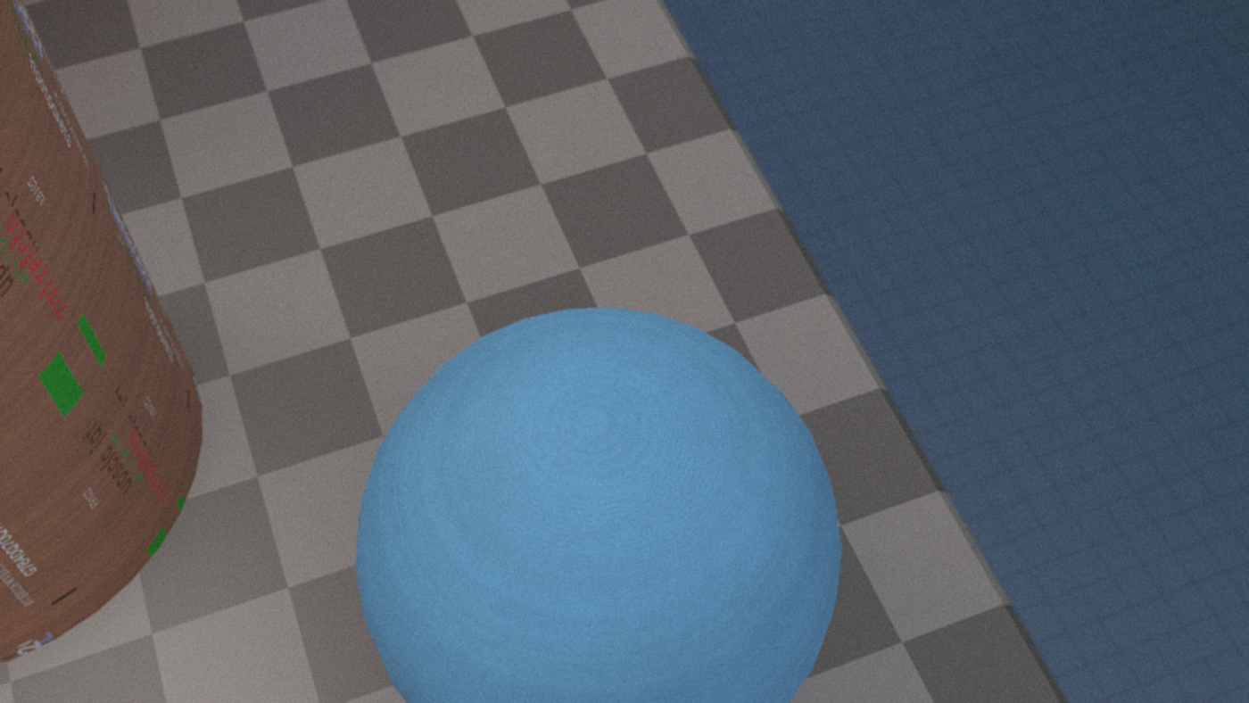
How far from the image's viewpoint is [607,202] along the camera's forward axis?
0.280 metres

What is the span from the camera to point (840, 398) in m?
0.254

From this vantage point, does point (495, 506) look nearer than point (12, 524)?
Yes

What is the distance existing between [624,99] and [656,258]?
0.042 meters

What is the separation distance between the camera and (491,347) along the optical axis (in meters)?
0.189

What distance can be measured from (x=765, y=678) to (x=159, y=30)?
0.205 metres

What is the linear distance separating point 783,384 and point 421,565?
0.098 metres

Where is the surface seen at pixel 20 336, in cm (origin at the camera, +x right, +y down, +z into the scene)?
(-7.6, -0.2, 18.1)

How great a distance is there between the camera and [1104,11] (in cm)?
124.3

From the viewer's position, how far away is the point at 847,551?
238 millimetres

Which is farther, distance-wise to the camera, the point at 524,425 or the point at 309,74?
the point at 309,74

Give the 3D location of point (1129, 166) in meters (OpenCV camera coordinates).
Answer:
(0.401, -0.147, 1.144)

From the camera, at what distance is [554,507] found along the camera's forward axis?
0.556 ft

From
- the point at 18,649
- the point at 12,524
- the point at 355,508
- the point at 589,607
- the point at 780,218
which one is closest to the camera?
the point at 589,607

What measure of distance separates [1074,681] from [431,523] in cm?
81.2

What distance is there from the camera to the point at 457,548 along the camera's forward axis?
173 millimetres

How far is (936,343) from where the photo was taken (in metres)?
1.049
